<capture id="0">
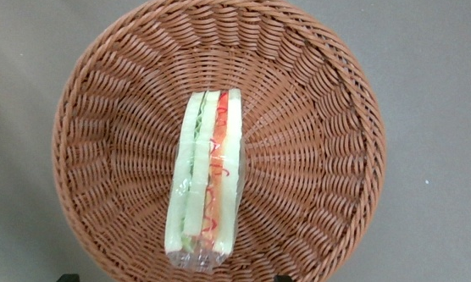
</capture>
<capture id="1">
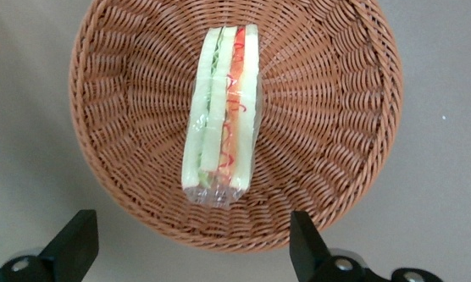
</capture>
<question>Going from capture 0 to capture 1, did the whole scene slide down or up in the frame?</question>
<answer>up</answer>
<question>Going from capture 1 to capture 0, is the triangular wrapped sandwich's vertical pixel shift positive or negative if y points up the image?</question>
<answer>negative</answer>
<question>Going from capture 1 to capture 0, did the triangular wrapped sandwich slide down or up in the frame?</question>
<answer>down</answer>
